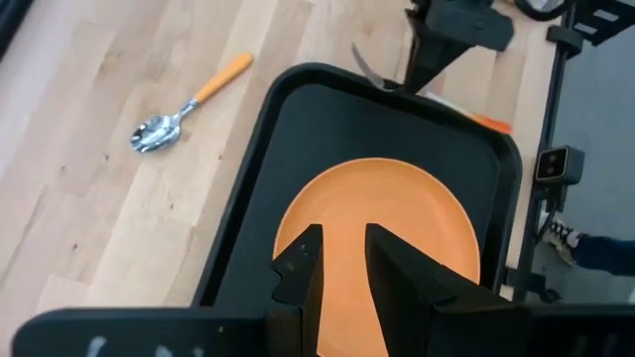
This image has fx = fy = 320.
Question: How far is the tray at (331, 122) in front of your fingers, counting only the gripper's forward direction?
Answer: About 33.7 cm

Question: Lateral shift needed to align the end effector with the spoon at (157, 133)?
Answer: 21.0 cm to the left

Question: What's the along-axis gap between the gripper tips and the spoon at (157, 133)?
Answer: About 29.0 cm

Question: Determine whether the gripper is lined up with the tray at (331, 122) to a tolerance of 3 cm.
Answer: Yes

